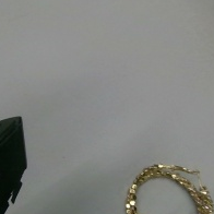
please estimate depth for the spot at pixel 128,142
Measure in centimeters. 15.3 cm
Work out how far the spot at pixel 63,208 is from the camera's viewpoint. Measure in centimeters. 12.4 cm
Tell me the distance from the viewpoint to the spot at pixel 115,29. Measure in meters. 0.227 m
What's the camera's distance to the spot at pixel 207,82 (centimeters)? 19.2 cm
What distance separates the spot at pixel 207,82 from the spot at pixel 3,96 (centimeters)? 15.7 cm
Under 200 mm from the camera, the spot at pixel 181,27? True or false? False
